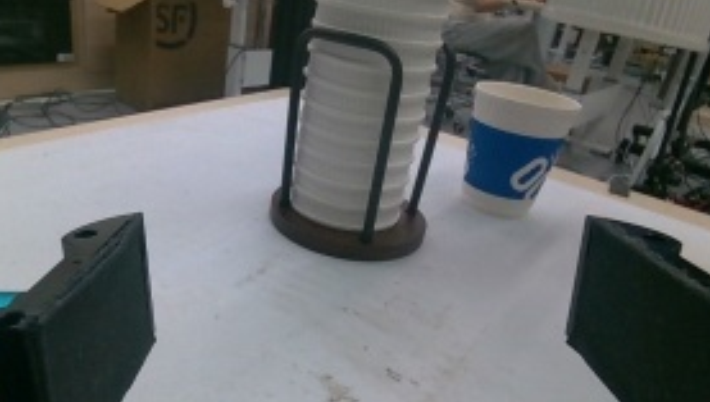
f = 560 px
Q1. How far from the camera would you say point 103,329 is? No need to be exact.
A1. 8 centimetres

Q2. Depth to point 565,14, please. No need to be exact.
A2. 28 centimetres

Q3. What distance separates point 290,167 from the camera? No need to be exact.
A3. 36 centimetres

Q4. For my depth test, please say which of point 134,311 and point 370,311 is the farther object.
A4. point 370,311

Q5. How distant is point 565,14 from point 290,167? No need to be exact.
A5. 18 centimetres

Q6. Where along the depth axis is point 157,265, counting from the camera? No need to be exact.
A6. 30 centimetres

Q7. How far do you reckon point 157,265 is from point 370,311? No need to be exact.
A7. 12 centimetres

